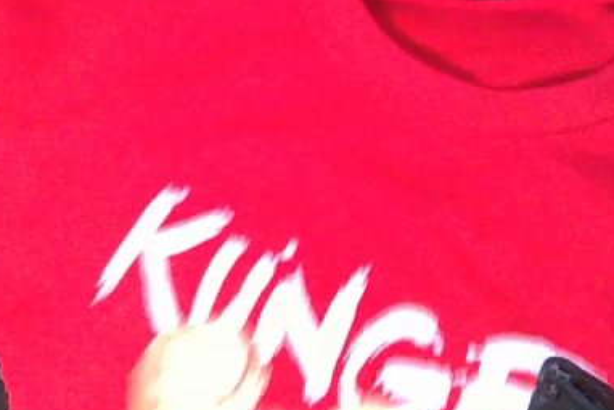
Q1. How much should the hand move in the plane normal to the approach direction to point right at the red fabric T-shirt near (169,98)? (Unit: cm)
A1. Move the gripper 4.6 cm left and 3.7 cm down.

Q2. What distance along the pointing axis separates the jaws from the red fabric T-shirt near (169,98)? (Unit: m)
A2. About 0.201 m along the axis.

